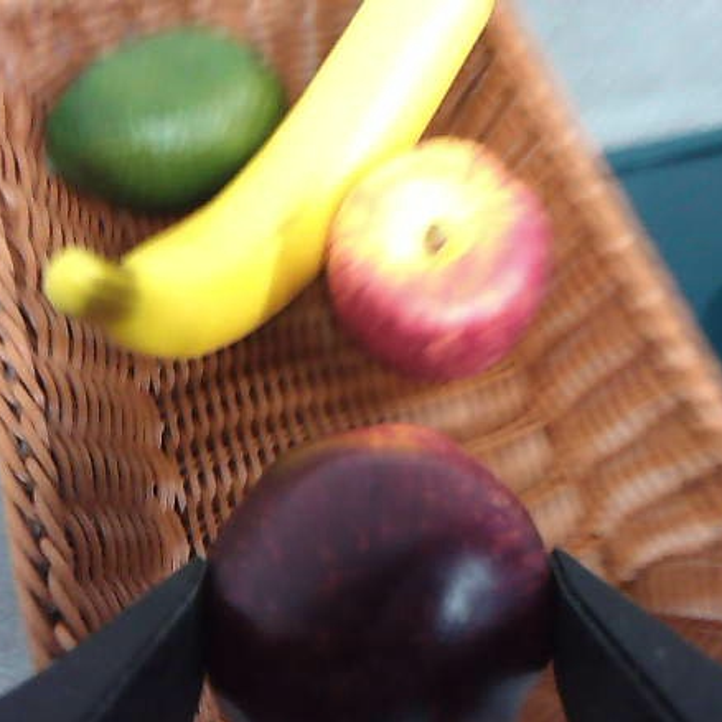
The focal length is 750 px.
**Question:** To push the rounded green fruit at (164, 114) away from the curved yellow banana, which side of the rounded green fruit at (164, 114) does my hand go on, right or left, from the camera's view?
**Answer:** Right.

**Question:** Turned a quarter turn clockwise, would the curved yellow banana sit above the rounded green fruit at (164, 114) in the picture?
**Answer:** No.

